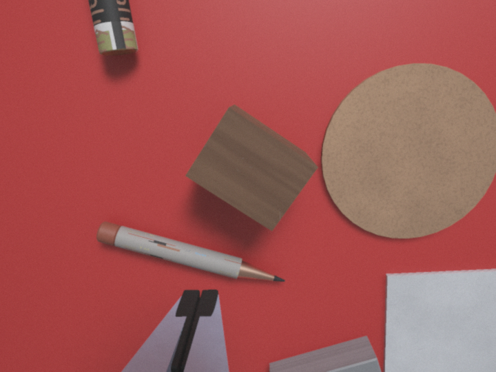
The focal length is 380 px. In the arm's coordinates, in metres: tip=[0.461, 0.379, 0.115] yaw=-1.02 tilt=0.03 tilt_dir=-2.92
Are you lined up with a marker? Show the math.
Marker: pixel (180, 253)
Going straight down, the gripper lands at: (222, 225)
Gap right in the picture ≈ -0.023 m
Gap up in the picture ≈ -0.012 m
Picture right, in the arm's axes = (cos(yaw), sin(yaw)) = (cos(-1.02), sin(-1.02)) = (0.523, -0.852)
Picture up, in the arm's axes = (-sin(yaw), cos(yaw)) = (0.852, 0.523)
Move = gap right × picture right + gap up × picture up = -0.023 × (0.523, -0.852) + (-0.012) × (0.852, 0.523) = (-0.022, 0.013) m
Goal = tip + move = (0.461, 0.379) + (-0.022, 0.013) = (0.439, 0.392) m
Distance to move = √((-0.022)² + 0.013²) = 0.026 m
Lined up (within 0.02 m)? 0.026 ≥ 0.02, so no
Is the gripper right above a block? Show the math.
Block: pixel (252, 167)
Going straight down, the gripper lands at: (222, 225)
Gap right in the picture ≈ 0.018 m
Gap up in the picture ≈ 0.041 m
Picture right, in the arm's axes = (cos(yaw), sin(yaw)) = (cos(-1.02), sin(-1.02)) = (0.523, -0.852)
Picture up, in the arm's axes = (-sin(yaw), cos(yaw)) = (0.852, 0.523)
Move = gap right × picture right + gap up × picture up = 0.018 × (0.523, -0.852) + 0.041 × (0.852, 0.523) = (0.044, 0.006) m
Goal = tip + move = (0.461, 0.379) + (0.044, 0.006) = (0.505, 0.385) m
Distance to move = √(0.044² + 0.006²) = 0.044 m
Lined up (within 0.02 m)? 0.044 ≥ 0.02, so no
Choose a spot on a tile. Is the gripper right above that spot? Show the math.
Tile: pixel (440, 322)
Going straight down, the gripper lands at: (222, 225)
Gap right in the picture ≈ 0.126 m
Gap up in the picture ≈ -0.060 m
Picture right, in the arm's axes = (cos(yaw), sin(yaw)) = (cos(-1.02), sin(-1.02)) = (0.523, -0.852)
Picture up, in the arm's axes = (-sin(yaw), cos(yaw)) = (0.852, 0.523)
Move = gap right × picture right + gap up × picture up = 0.126 × (0.523, -0.852) + (-0.060) × (0.852, 0.523) = (0.015, -0.139) m
Goal = tip + move = (0.461, 0.379) + (0.015, -0.139) = (0.476, 0.240) m
Distance to move = √(0.015² + (-0.139)²) = 0.140 m
Lined up (within 0.02 m)? 0.140 ≥ 0.02, so no
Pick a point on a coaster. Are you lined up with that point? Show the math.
Coaster: pixel (410, 150)
Going straight down, the gripper lands at: (222, 225)
Gap right in the picture ≈ 0.100 m
Gap up in the picture ≈ 0.042 m
Picture right, in the arm's axes = (cos(yaw), sin(yaw)) = (cos(-1.02), sin(-1.02)) = (0.523, -0.852)
Picture up, in the arm's axes = (-sin(yaw), cos(yaw)) = (0.852, 0.523)
Move = gap right × picture right + gap up × picture up = 0.100 × (0.523, -0.852) + 0.042 × (0.852, 0.523) = (0.088, -0.063) m
Goal = tip + move = (0.461, 0.379) + (0.088, -0.063) = (0.549, 0.316) m
Distance to move = √(0.088² + (-0.063)²) = 0.108 m
Lined up (within 0.02 m)? 0.108 ≥ 0.02, so no
